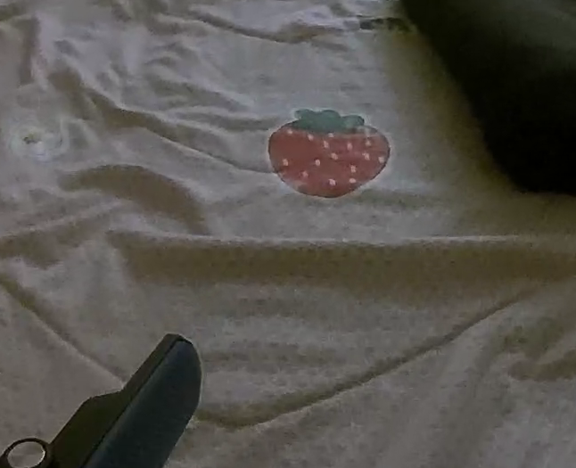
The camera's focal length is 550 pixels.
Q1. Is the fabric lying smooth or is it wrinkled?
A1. The fabric is wrinkled, with several soft creases running across it.

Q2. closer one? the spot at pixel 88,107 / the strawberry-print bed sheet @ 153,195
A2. the strawberry-print bed sheet @ 153,195

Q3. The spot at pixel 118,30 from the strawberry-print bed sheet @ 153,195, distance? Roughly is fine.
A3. about 171 mm

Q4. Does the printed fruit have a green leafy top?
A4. Yes, it does.

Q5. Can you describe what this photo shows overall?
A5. The photo looks down at a light beige or greyish fabric with a red strawberry printed on it. A dark gripper finger reaches in from the bottom left, and a large dark object sits at the top right. The lighting is rather dim.

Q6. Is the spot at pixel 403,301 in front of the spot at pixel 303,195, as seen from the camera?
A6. yep

